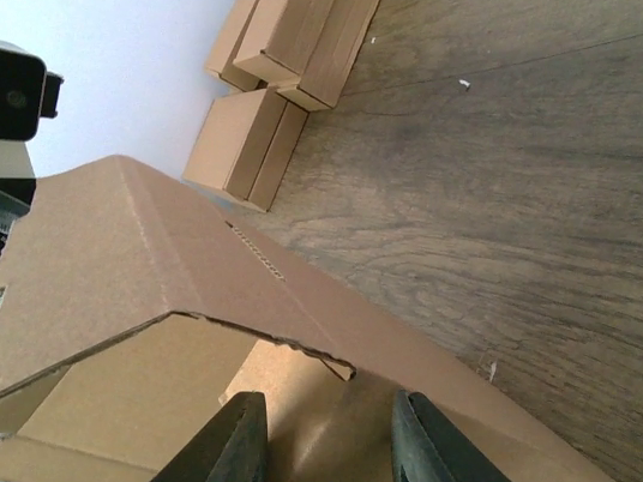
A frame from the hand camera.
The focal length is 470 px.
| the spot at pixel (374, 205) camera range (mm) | 424 |
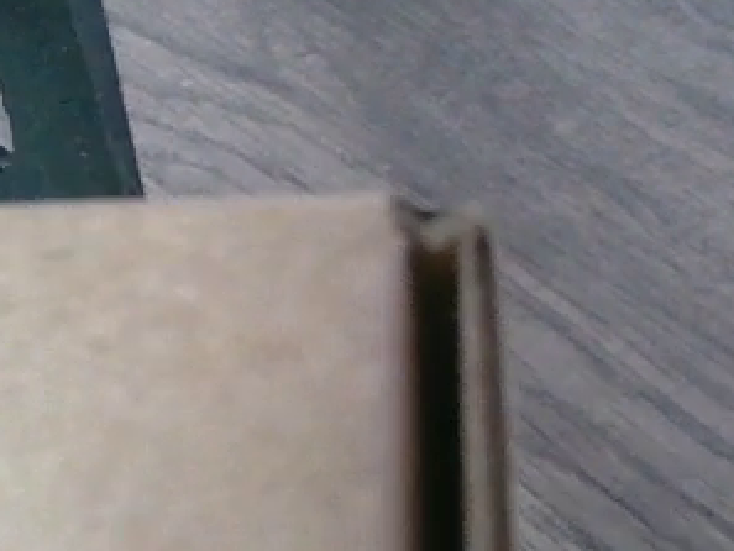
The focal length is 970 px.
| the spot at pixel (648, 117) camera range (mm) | 229 |
